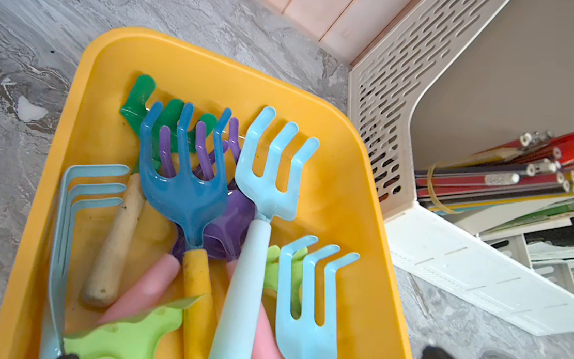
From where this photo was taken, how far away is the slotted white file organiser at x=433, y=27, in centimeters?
roughly 39.0 cm
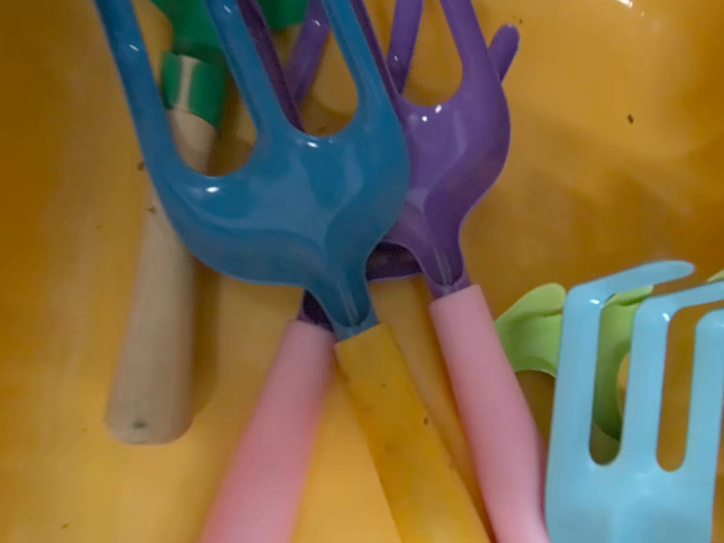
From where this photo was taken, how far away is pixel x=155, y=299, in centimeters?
roughly 12.7 cm
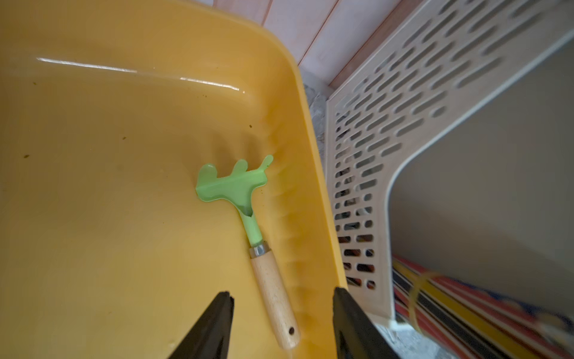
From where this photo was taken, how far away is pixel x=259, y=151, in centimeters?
roughly 22.9 cm
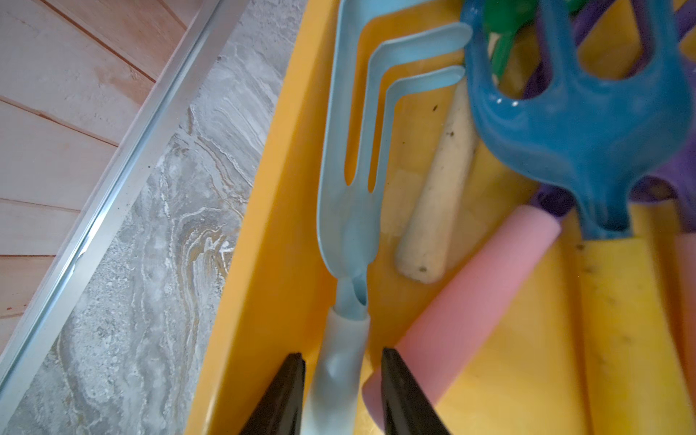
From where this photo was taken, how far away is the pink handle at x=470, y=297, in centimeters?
roughly 9.2 cm
